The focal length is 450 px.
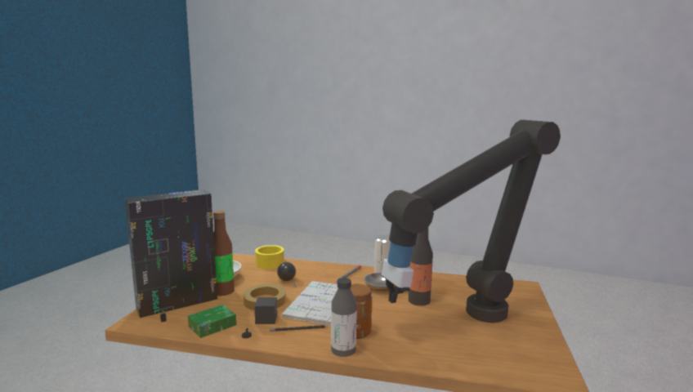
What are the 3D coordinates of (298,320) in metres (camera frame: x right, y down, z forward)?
(-0.118, 0.307, 1.104)

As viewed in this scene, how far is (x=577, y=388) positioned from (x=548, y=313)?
12.28 inches

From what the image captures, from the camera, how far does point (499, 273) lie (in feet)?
3.538

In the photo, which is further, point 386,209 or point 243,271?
point 243,271

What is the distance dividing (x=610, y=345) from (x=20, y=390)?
293.4 cm

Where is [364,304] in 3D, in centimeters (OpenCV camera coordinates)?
(4.1, 24.2, 100.3)

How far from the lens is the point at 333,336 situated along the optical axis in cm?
95.3

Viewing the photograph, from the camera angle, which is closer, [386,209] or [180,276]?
[386,209]

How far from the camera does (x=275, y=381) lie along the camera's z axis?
210.4 cm

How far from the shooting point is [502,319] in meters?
1.103

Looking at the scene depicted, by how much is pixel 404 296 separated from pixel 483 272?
0.786 ft

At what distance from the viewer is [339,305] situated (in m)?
0.931

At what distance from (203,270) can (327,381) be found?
1189 mm

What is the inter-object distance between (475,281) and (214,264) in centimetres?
67.4

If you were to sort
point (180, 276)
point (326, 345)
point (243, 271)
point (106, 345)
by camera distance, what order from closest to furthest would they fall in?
point (326, 345)
point (180, 276)
point (243, 271)
point (106, 345)

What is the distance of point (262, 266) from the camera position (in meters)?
1.422

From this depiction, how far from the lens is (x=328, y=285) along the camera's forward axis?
1283 millimetres

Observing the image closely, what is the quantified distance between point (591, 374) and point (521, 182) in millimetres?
1626

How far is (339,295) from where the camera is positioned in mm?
936

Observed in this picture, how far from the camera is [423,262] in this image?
3.801 ft

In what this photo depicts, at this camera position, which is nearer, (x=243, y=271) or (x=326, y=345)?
(x=326, y=345)

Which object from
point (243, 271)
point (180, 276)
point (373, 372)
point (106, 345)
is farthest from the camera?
point (106, 345)

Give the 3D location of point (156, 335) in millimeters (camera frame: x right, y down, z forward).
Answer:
(-436, 320, 1031)
